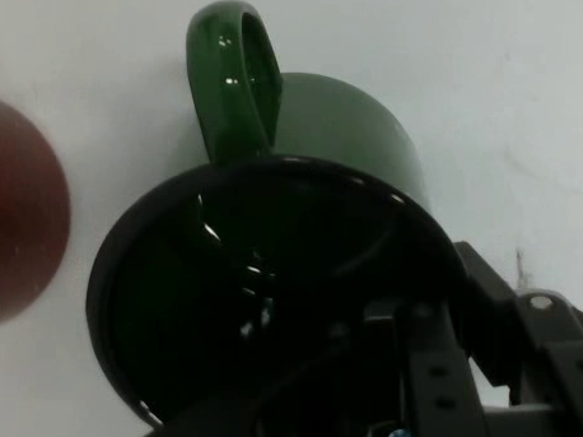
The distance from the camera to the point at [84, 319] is 27.8 centimetres.
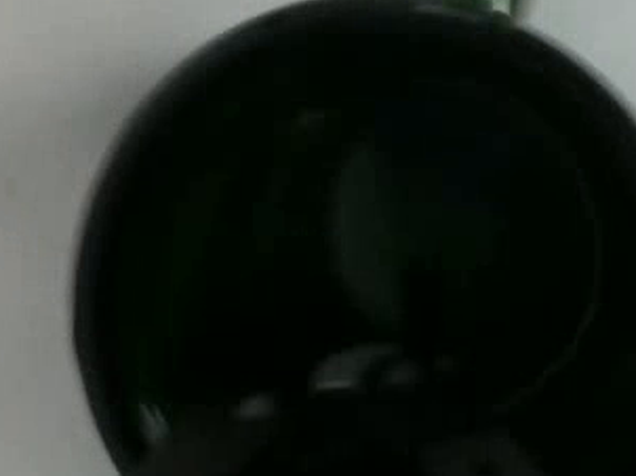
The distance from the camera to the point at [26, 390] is 27.3 centimetres.
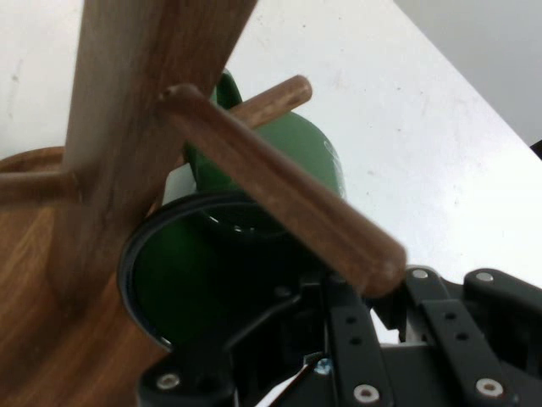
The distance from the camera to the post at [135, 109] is 10.8 centimetres.
